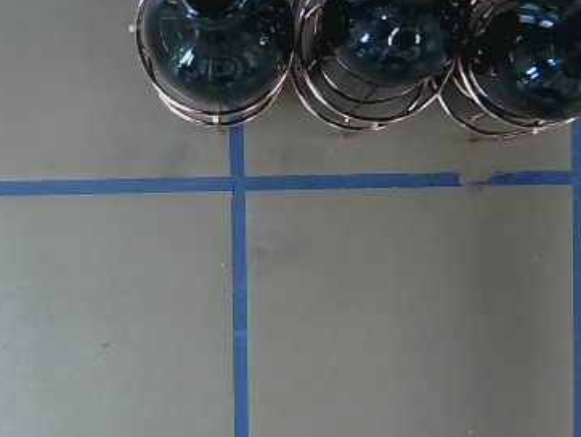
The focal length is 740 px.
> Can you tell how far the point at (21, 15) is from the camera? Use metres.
0.498
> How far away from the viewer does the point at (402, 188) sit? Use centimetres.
51.9
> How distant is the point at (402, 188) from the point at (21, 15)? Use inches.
11.3
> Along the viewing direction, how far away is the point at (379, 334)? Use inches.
20.5
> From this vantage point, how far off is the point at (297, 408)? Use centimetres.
52.0
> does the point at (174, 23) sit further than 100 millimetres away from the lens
yes
